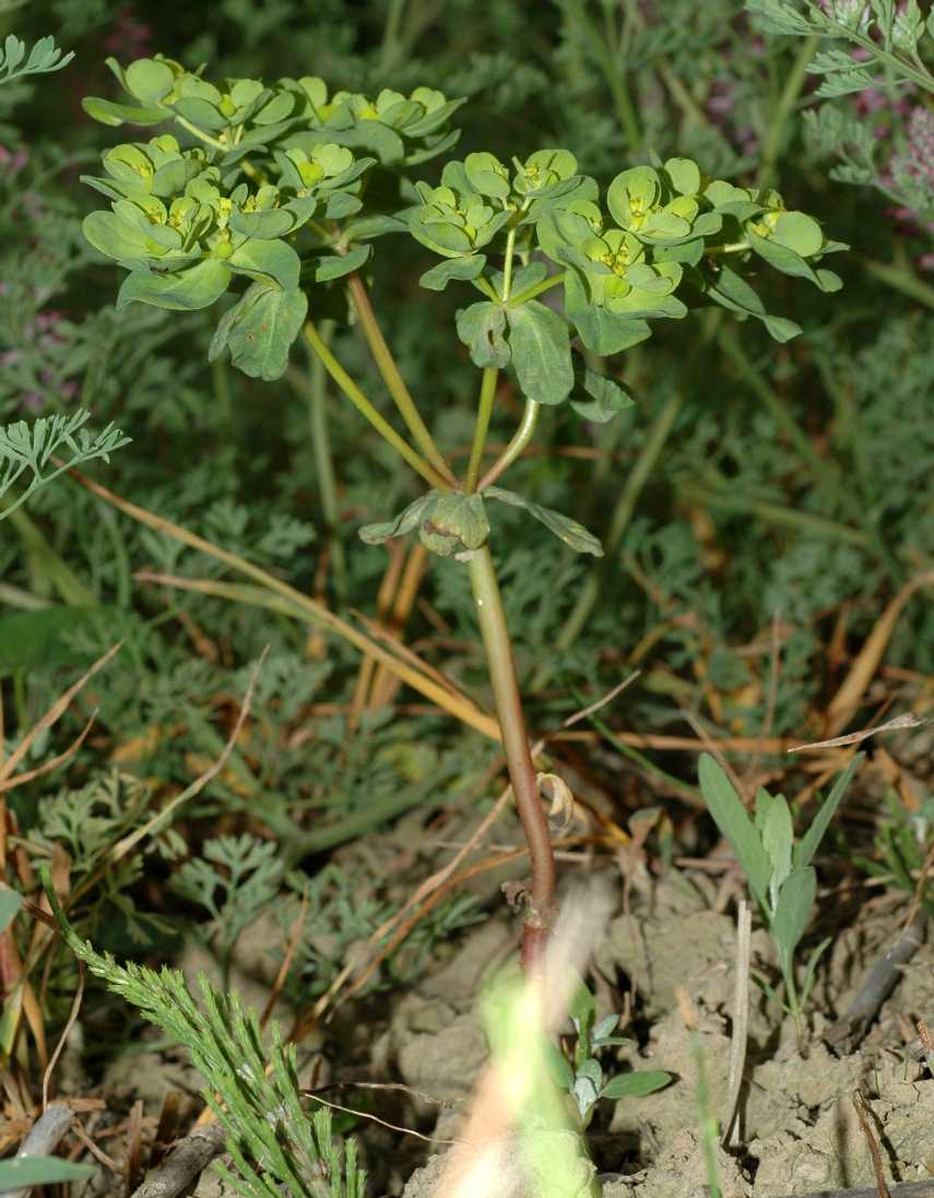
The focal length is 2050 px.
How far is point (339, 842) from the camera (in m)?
0.35
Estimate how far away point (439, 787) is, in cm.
36.3
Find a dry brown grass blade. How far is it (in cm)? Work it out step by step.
Location: (295, 603)
Edge pixels: (72, 470), (496, 728)
Span in pixels = sqrt((496 - 72)**2 + (728 - 470)**2) = 496 px
Real span ~ 7.9 cm
Distance from the camera = focal length * real span / span in pixels = 2050 * 7.9 / 496 = 32.7 cm
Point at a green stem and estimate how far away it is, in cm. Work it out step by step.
Location: (516, 754)
Edge pixels: (483, 548), (538, 970)
Span in pixels = sqrt((538 - 483)**2 + (970 - 548)**2) = 426 px
Real span ~ 5.4 cm
Distance from the camera = focal length * real span / span in pixels = 2050 * 5.4 / 426 = 26.0 cm
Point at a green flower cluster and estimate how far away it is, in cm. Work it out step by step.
Location: (249, 192)
Edge pixels: (91, 242), (454, 131)
Span in pixels = sqrt((454 - 91)**2 + (242 - 131)**2) = 380 px
Real span ~ 4.6 cm
Distance from the camera = focal length * real span / span in pixels = 2050 * 4.6 / 380 = 24.8 cm
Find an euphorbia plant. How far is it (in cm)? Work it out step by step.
Location: (487, 236)
Edge pixels: (113, 71), (616, 408)
Span in pixels = sqrt((616 - 113)**2 + (408 - 71)**2) = 605 px
Real span ~ 7.3 cm
Distance from the camera = focal length * real span / span in pixels = 2050 * 7.3 / 605 = 24.7 cm
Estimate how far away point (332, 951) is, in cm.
31.3
